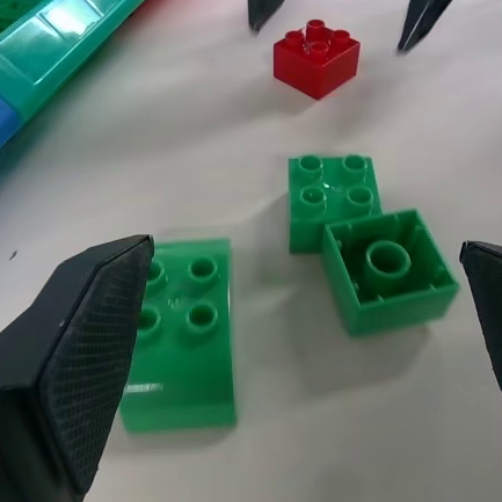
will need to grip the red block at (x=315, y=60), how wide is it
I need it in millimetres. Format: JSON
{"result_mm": 38}
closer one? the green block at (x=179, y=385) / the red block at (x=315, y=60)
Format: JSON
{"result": "green block"}
